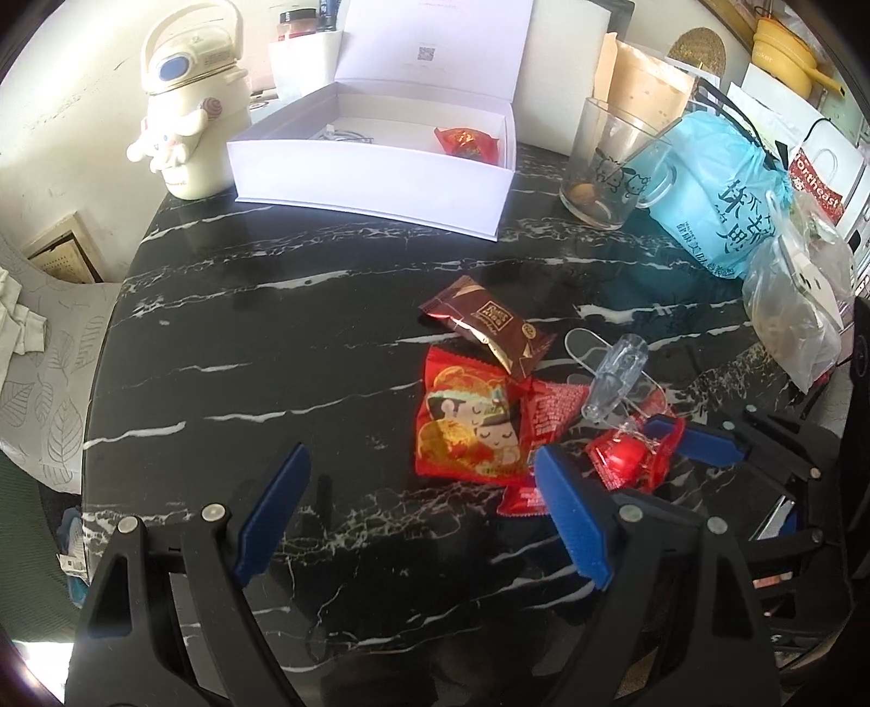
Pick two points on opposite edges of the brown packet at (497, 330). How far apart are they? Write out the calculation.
True span ≈ 6.8 cm
Edge pixels: (442, 291), (540, 360)
Apparent span = sqrt((540 - 442)^2 + (360 - 291)^2) = 120 px
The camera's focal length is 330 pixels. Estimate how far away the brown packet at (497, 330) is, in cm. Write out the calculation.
Depth = focal length * true span / apparent span = 330 * 6.8 / 120 = 18.7 cm
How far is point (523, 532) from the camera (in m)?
0.129
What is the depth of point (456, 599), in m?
0.110
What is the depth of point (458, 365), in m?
0.153
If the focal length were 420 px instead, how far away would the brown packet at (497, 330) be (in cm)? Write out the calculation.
Depth = focal length * true span / apparent span = 420 * 6.8 / 120 = 23.8 cm
